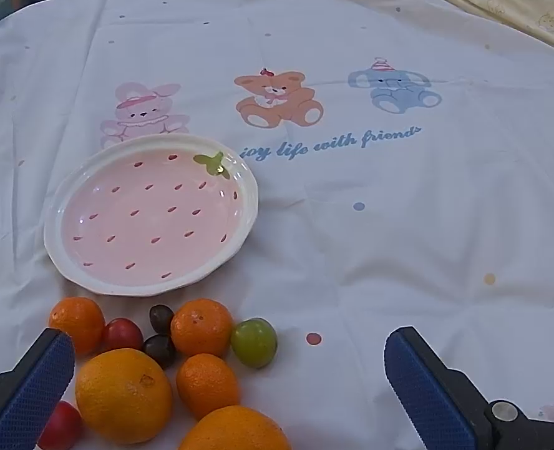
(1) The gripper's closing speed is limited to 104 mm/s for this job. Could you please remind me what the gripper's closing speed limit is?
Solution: The closing speed limit is 104 mm/s.
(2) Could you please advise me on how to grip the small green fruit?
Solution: Please close the fingers gently around its sides, since it is rounded and could roll or bruise.
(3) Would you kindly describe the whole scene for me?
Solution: A dish and a cluster of round fruits in several colours rest on a white cloth printed with cartoon animals and cursive writing. Two dark gripper fingers reach in from the lower left and lower right.
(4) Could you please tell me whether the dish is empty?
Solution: Yes, it is empty.
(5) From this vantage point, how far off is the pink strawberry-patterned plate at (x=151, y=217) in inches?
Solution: The pink strawberry-patterned plate at (x=151, y=217) has a depth from the camera of 13.7 in.
